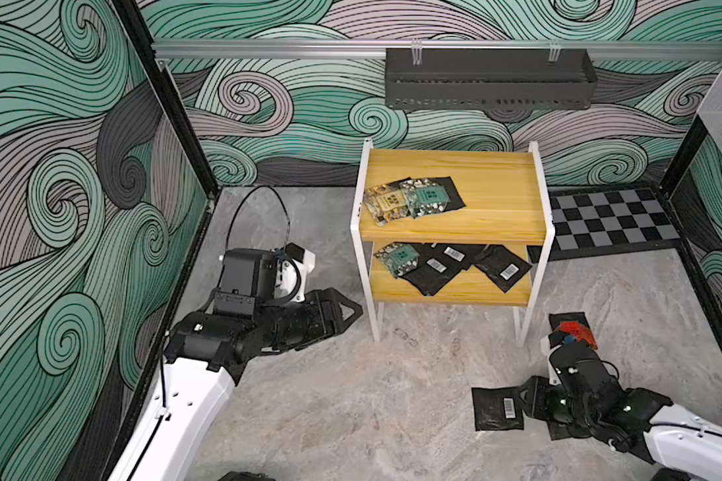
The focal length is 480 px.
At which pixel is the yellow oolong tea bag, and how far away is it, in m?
(386, 202), 0.743 m
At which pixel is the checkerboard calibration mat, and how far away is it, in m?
(583, 221), 1.118 m
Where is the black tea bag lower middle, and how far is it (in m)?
(490, 258), 0.886 m
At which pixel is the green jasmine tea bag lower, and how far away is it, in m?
(399, 258), 0.886 m
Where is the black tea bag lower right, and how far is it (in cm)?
(504, 265), 87.7 cm
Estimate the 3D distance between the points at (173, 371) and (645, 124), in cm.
110.0
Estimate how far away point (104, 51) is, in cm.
86.6
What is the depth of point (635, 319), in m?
0.993
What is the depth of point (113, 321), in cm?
88.4
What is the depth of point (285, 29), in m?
0.962
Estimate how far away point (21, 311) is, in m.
0.678
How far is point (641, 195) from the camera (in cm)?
117.6
